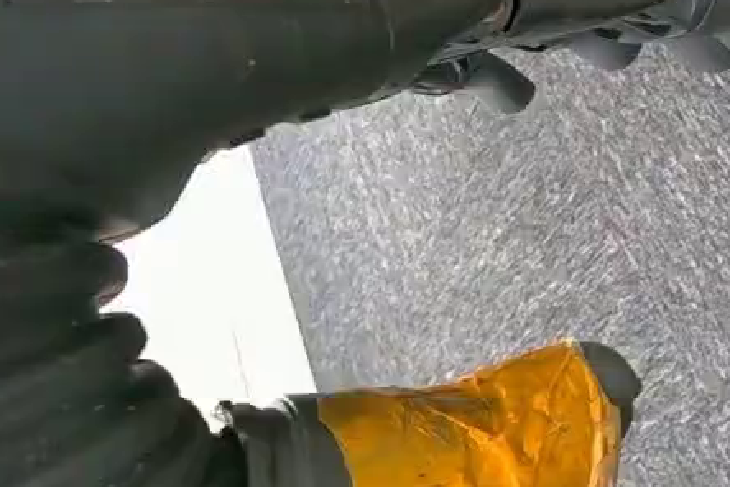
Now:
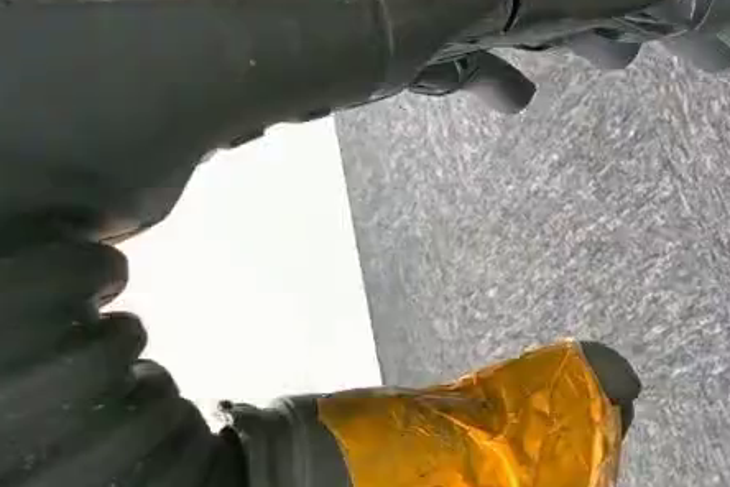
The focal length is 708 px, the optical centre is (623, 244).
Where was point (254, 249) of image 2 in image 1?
[197, 364]
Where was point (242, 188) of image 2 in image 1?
[180, 303]
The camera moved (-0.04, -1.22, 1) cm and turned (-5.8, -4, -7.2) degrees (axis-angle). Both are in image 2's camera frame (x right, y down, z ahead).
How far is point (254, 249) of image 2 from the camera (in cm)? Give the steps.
Match in image 1: (197, 364)
Lens distortion: small
With the camera's turn undone = (197, 364) rotated by (5.8, 4, 7.2) degrees = (258, 240)
Disparity in y = 240 - 249 = -9 px, too small to triangulate
Depth by eye: about 100.4 cm
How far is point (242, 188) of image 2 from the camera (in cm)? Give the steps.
Match in image 1: (180, 303)
Lens distortion: small
With the camera's turn undone = (180, 303) rotated by (5.8, 4, 7.2) degrees = (246, 180)
Disparity in y = 180 - 188 = -8 px, too small to triangulate
Depth by eye: about 100.9 cm
